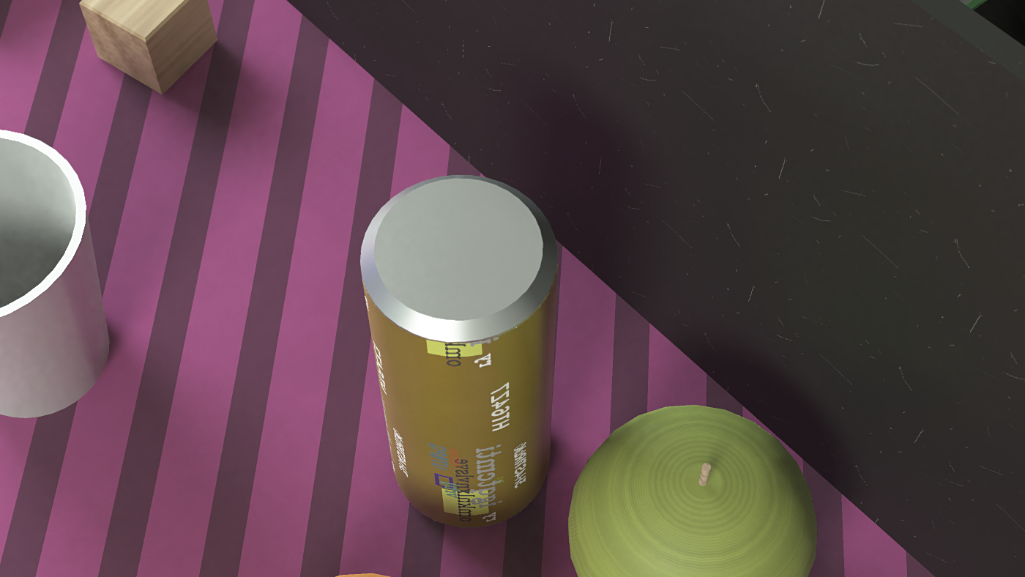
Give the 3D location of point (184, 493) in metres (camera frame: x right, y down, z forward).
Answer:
(-0.110, 0.069, 0.526)

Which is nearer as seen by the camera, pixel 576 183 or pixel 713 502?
pixel 713 502

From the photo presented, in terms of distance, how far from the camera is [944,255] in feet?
1.304

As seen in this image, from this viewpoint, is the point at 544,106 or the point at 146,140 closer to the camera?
the point at 544,106

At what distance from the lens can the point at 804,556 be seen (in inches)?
18.13

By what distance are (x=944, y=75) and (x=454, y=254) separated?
134mm

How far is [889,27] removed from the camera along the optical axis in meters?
0.360

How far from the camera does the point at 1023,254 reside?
373mm

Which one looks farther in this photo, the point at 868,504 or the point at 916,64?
the point at 868,504

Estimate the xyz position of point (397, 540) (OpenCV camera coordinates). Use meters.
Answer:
(-0.038, 0.083, 0.517)

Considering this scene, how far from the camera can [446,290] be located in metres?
0.410

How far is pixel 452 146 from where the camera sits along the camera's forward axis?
59.9cm

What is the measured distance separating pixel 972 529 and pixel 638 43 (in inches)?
6.98

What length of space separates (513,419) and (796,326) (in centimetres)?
9.3

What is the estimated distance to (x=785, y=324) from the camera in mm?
483

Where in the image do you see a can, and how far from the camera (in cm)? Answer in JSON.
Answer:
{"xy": [464, 344], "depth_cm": 40.8}

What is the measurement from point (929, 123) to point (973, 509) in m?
0.146

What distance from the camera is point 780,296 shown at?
475 mm
